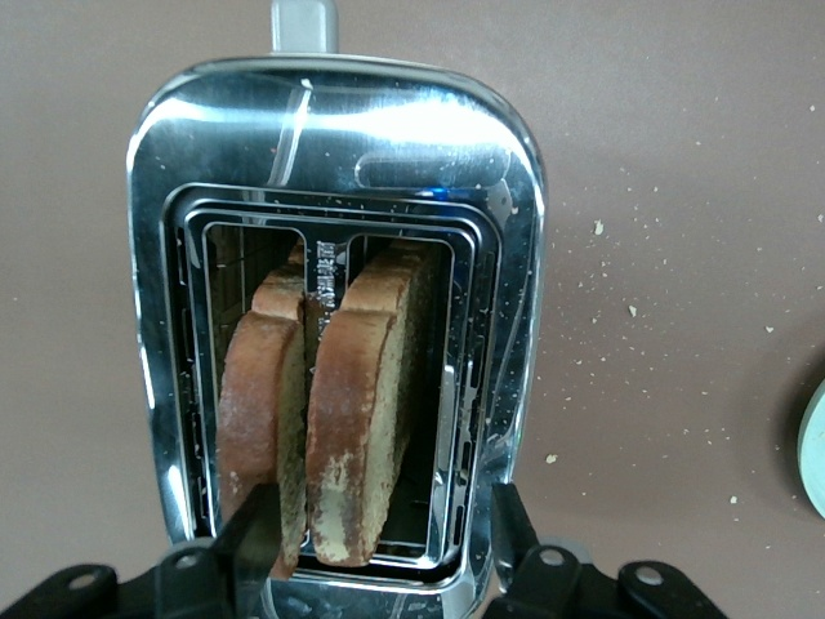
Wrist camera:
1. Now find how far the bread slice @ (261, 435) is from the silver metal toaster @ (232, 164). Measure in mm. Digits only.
89
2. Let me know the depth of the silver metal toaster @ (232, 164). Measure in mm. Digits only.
165
